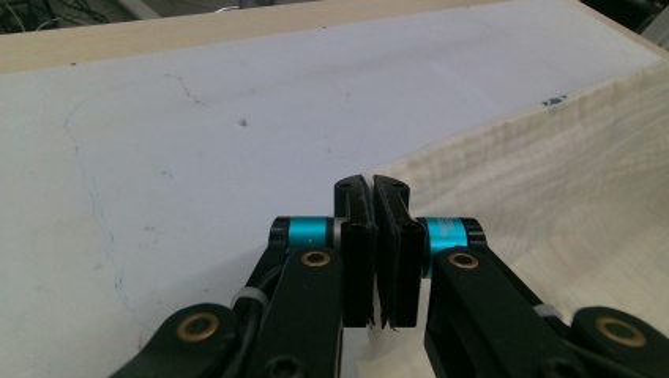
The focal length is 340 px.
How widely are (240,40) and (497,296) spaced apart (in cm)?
28.2

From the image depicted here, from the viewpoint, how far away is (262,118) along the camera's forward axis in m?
0.230

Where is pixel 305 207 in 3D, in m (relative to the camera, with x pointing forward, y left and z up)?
(0.193, 0.017, -0.010)

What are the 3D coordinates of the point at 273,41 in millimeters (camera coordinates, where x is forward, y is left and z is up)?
(288, 51, 124)

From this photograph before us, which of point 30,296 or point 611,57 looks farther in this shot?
point 611,57

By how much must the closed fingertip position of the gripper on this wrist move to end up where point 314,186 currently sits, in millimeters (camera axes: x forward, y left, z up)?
(90, 21, 9)

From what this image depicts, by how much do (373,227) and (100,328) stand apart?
0.129 m

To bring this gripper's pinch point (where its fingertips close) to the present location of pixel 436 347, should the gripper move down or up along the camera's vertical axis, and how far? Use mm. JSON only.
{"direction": "down", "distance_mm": 27}

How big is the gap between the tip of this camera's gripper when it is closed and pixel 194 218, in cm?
10.4

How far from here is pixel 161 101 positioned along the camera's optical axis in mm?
223

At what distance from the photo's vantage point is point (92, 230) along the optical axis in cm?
16.3

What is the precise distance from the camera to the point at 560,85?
334mm

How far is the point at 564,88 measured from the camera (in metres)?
0.333

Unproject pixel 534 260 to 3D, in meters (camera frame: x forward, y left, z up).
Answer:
(0.202, -0.118, -0.043)

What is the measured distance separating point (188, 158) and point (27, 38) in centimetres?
15.9

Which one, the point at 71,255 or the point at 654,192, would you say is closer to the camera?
the point at 71,255

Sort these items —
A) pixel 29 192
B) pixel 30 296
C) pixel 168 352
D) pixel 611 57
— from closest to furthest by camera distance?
pixel 168 352 < pixel 30 296 < pixel 29 192 < pixel 611 57

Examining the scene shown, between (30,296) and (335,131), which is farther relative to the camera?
(335,131)

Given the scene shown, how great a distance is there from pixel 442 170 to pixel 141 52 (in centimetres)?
22.8

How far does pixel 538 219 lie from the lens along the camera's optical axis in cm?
21.5

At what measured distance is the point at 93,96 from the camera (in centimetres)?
21.4

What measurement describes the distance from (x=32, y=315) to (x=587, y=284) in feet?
0.907

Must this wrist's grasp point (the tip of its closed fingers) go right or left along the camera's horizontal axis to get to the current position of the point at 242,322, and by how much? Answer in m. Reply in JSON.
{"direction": "left", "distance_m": 0.026}

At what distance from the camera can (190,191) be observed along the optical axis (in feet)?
0.611

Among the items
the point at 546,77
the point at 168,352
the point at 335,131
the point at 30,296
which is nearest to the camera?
the point at 168,352

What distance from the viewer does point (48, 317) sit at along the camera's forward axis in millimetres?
138

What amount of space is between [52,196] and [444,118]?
0.829 feet
